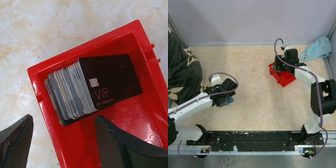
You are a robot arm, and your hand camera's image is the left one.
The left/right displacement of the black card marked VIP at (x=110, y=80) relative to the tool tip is five centimetres to the right.
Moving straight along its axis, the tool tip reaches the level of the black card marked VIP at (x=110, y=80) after five centimetres.
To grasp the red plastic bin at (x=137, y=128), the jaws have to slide right.
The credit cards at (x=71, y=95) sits three centimetres from the gripper's fingertips.
